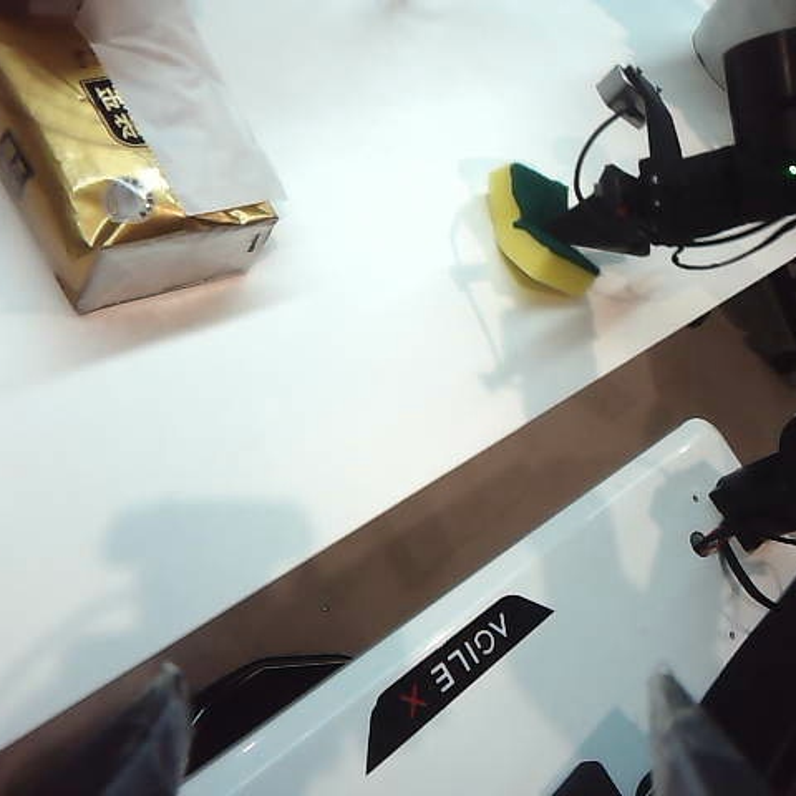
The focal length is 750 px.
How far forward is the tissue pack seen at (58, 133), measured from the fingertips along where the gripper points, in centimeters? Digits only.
30.1
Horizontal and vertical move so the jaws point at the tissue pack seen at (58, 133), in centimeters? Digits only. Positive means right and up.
-19.5, +1.7
